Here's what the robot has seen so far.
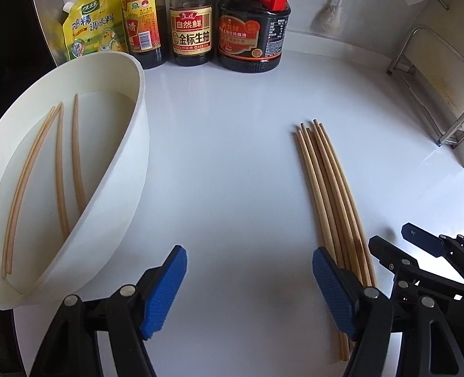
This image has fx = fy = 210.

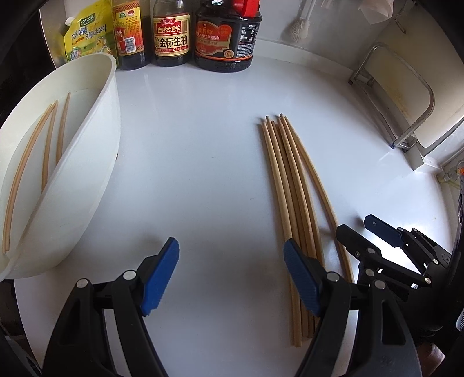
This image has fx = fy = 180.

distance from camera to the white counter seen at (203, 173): 16.2 cm.
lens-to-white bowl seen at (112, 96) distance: 10.2 cm.
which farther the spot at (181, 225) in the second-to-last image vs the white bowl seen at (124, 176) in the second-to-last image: The spot at (181, 225) in the second-to-last image.
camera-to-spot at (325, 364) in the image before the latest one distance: 11.9 cm.
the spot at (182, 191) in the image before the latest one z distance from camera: 19.0 cm.
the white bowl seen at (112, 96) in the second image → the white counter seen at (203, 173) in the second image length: 11.0 cm.
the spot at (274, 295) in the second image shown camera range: 12.9 cm.
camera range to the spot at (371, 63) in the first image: 32.9 cm.
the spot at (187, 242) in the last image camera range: 13.7 cm.
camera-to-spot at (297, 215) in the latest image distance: 15.4 cm.
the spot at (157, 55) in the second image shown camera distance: 21.0 cm.
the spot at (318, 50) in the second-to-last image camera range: 32.1 cm.
